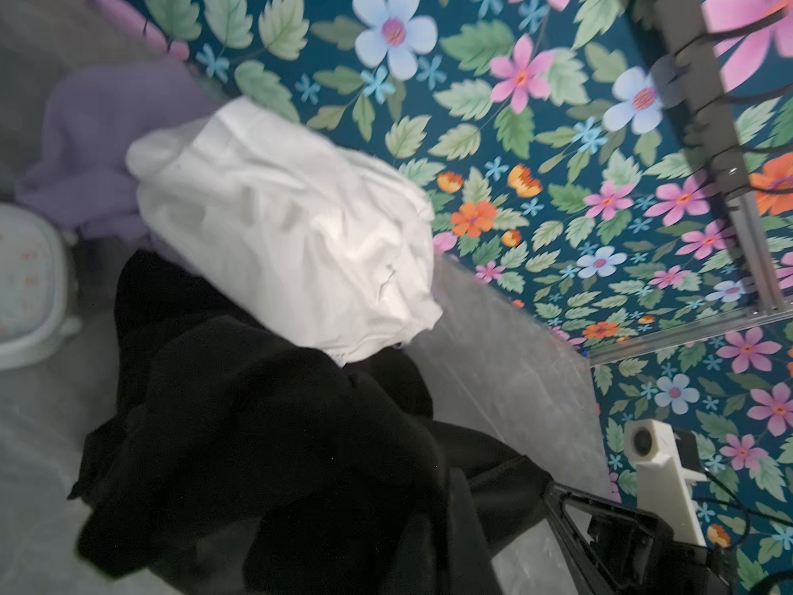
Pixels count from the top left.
<question>Estimate the width of the white garment at x=296, y=231: is it below 0.3 metres? Answer yes or no.</question>
<answer>yes</answer>
<question>Going by the image alone, is the lavender garment at x=89, y=140 on the right or the left of the white garment at x=296, y=231?</question>
<answer>left</answer>
<question>To reach the lavender garment at x=89, y=140 in this image, which way should the white garment at x=296, y=231 go vertically?</question>
<answer>up</answer>
